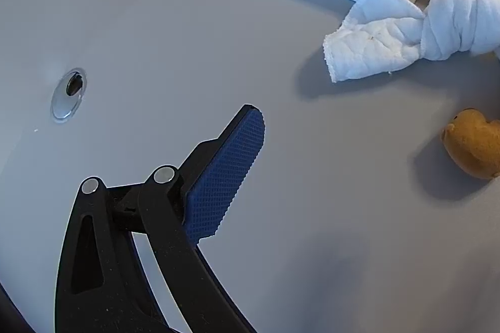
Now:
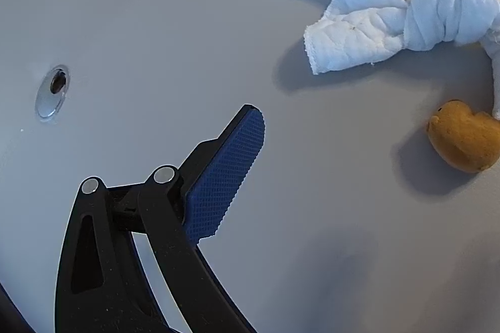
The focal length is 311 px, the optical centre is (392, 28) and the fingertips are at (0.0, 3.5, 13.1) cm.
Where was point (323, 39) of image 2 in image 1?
[342, 48]
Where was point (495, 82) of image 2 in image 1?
out of view
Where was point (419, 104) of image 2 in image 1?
[434, 113]
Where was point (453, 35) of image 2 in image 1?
[468, 46]
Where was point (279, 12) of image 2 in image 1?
[297, 22]
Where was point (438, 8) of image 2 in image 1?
[454, 19]
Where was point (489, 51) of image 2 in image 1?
out of view
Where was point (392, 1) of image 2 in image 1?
[409, 11]
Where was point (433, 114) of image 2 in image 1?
[449, 122]
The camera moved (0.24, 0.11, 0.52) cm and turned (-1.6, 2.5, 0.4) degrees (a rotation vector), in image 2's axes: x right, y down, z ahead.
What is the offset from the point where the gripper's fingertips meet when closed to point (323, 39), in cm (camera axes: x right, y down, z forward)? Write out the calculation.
In image 1: (342, 48)
Lens distortion: small
Without the rotation = (342, 48) rotated by (1.6, -2.5, -0.4) degrees = (328, 40)
Disparity in x = 328 − 323 = 5 px, too small to triangulate
Estimated depth ≈ 19.4 cm
Right of the camera = (x − centre x) × depth / focal length = (323 − 392) × 19.4 / 311 = -4.3 cm
Down from the camera = (y − centre y) × depth / focal length = (39 − 28) × 19.4 / 311 = 0.7 cm
Offset = (right, down, depth) − fingertips = (-4.3, 0.7, 19.4) − (0.0, 3.5, 13.1) = (-4.3, -2.8, 6.3) cm
Is that point where the fingertips would close? no
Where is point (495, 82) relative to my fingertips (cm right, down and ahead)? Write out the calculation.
In image 1: out of view, so can't triangulate
Estimated depth ≈ 19.1 cm
Right of the camera ≈ 6.6 cm
Down from the camera ≈ 3.4 cm
Offset = (right, down, depth) − fingertips = (6.6, 3.4, 19.1) − (0.0, 3.5, 13.1) = (6.6, -0.1, 6.0) cm
Is that point where the fingertips would close? no
